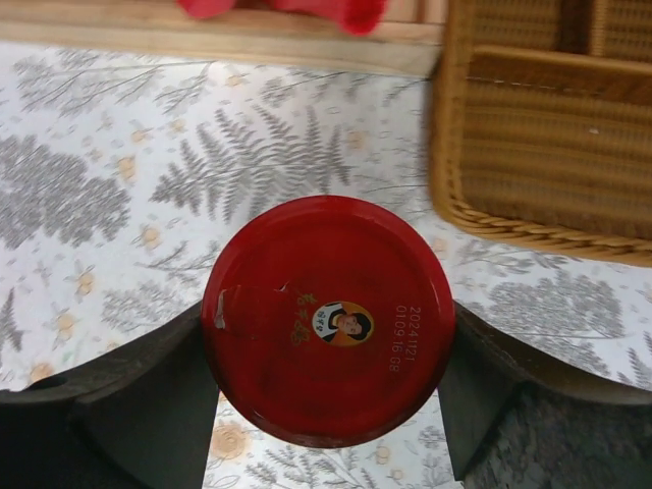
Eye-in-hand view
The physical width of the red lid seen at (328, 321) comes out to 2.5 inches.
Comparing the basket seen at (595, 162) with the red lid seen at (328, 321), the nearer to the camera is the red lid.
